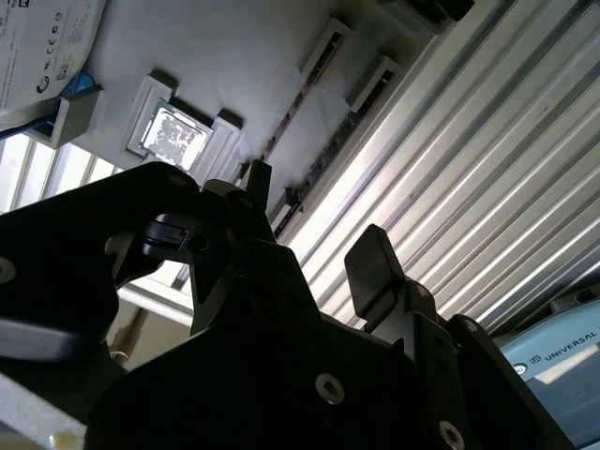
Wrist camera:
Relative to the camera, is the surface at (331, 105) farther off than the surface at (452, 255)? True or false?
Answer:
False
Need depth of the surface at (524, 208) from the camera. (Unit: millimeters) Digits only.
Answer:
291
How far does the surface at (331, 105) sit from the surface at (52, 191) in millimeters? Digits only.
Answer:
217
